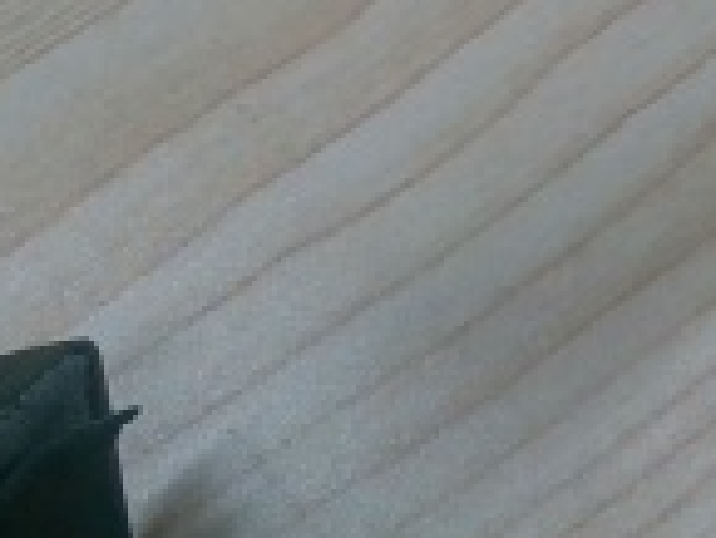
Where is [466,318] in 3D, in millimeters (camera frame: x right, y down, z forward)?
(12, 6, 121)

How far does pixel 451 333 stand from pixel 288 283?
0.020 metres

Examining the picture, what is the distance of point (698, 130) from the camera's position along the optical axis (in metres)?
0.126

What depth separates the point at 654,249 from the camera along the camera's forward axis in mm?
120

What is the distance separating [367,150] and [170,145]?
0.077 feet

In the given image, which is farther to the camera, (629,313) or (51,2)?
(51,2)

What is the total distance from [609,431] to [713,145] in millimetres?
38

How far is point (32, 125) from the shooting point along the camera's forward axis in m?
0.141

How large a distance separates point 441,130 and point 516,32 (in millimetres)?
17

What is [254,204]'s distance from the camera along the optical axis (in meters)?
0.132

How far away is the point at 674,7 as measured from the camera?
135 millimetres

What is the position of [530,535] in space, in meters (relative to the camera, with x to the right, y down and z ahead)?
(0.018, 0.028, 0.109)

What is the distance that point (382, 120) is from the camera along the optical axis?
13.4cm

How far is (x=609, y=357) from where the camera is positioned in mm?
116

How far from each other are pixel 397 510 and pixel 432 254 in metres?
0.030

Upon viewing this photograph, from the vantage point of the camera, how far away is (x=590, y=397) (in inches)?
4.49

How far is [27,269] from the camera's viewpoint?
0.133 m

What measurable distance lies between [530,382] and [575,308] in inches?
0.39

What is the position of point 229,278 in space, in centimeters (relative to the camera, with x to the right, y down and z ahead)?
(-1.4, 0.1, 12.9)
